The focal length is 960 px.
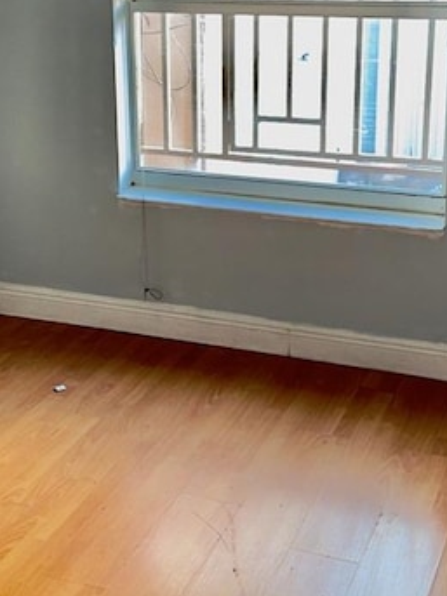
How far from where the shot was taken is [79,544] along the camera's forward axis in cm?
263

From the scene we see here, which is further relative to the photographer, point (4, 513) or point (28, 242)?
point (28, 242)

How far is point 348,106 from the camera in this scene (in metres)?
3.39

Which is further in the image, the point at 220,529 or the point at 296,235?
the point at 296,235

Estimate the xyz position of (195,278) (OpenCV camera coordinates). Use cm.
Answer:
(-11, -8, 370)

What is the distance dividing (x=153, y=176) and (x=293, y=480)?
1.38 metres

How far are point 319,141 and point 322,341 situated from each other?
2.41 feet

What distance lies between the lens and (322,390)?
11.2ft

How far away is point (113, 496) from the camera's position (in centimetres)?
283

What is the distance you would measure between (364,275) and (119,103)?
43.7 inches

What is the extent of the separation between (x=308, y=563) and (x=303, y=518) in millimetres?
191

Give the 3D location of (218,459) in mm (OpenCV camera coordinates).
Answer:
(-16, 484, 3010)

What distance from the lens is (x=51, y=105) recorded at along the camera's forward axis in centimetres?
365

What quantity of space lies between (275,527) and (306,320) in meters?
1.06

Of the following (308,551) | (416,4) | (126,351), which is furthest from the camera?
(126,351)

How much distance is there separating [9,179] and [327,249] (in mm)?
1329

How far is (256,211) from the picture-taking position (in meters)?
3.51

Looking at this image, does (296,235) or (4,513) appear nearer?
(4,513)

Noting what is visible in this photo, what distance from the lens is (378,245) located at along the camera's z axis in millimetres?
3383

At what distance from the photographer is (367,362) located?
354cm

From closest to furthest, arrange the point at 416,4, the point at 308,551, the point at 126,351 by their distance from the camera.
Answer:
the point at 308,551
the point at 416,4
the point at 126,351

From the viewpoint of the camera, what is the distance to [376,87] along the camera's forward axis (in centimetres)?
332

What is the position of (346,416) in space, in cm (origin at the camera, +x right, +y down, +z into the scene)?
(41, 38, 325)
